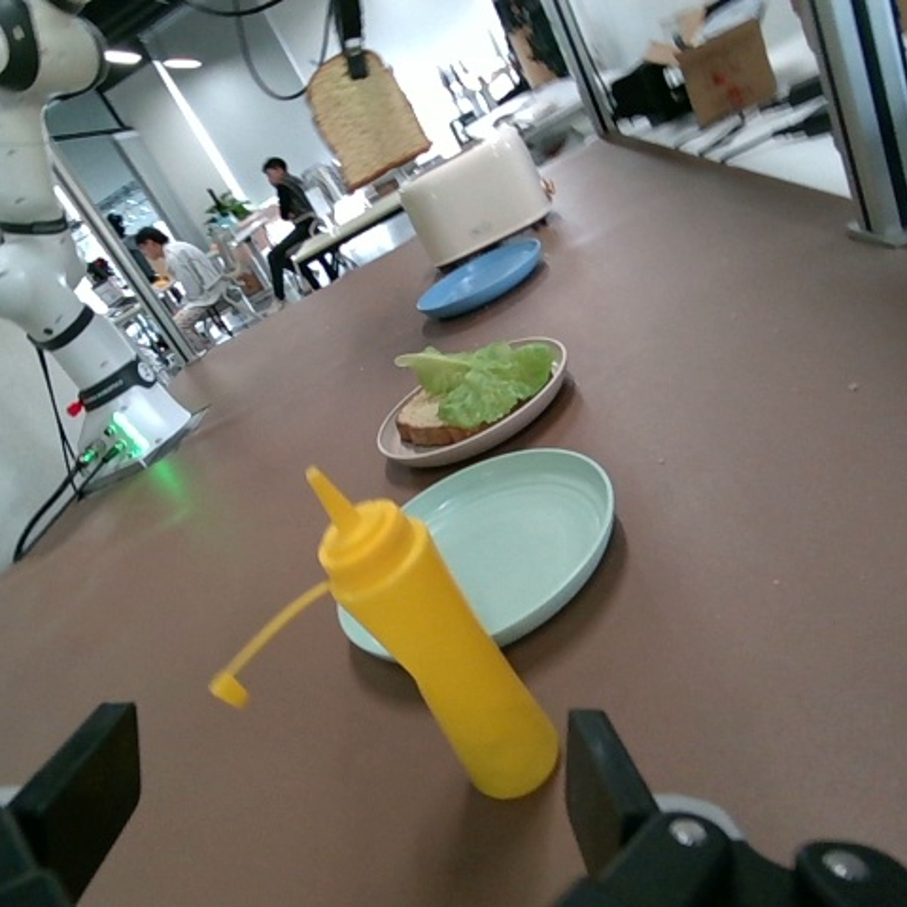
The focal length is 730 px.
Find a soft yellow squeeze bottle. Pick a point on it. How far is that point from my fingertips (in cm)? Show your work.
Where the fingertips would meet: pixel (358, 722), depth ~ 16.4 cm
Soft yellow squeeze bottle: pixel (392, 581), depth ~ 27.9 cm
Forward = object depth - fingertip depth = 27.9 - 16.4 = 11.5 cm
Right of the fingertips ~ 0.5 cm
Down from the fingertips ~ -1.2 cm
Distance = sqrt(forward**2 + right**2 + down**2) = sqrt(11.5**2 + 0.5**2 + (-1.2)**2) = 11.6 cm
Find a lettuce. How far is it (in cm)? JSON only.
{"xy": [480, 386], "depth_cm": 65.1}
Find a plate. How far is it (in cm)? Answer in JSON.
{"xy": [518, 520], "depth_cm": 50.4}
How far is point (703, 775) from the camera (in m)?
0.293
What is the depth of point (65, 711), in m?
0.619
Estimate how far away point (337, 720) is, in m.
0.435
